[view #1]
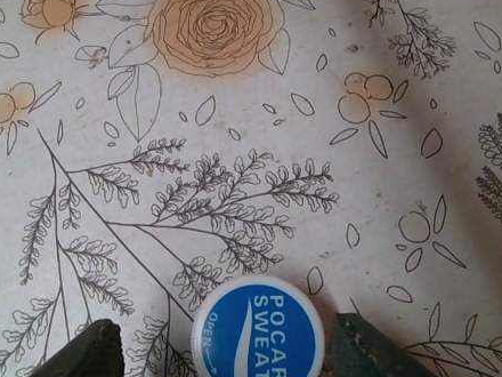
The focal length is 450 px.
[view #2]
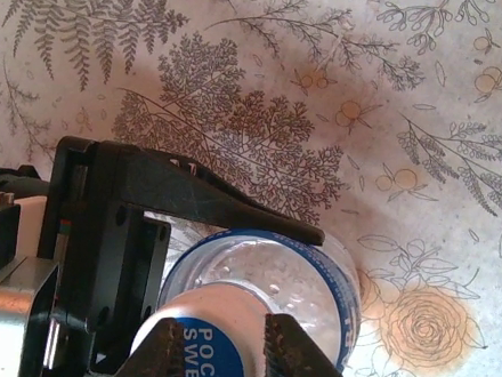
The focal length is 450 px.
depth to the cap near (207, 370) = 4 in
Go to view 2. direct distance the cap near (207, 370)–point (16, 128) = 11 in
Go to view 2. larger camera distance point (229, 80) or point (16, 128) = point (16, 128)
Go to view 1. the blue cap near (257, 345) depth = 4 in
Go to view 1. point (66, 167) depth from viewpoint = 5 in
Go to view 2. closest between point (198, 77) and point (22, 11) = point (198, 77)
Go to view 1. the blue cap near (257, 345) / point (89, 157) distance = 3 in
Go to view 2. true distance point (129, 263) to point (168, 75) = 6 in
